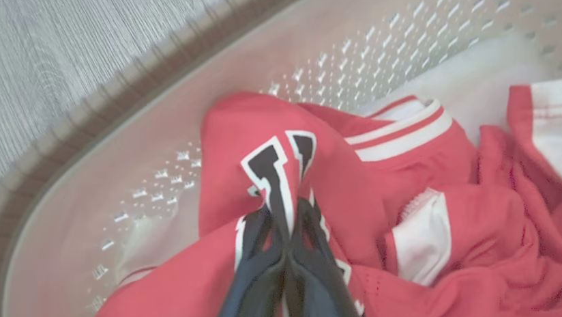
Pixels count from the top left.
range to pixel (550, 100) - 15.5 cm
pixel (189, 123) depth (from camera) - 12.3 cm
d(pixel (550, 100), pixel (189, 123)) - 16.9 cm
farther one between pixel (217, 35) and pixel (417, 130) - Pixel (417, 130)
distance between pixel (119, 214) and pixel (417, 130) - 14.2 cm
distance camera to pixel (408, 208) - 14.9 cm
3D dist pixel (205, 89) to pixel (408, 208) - 10.2 cm
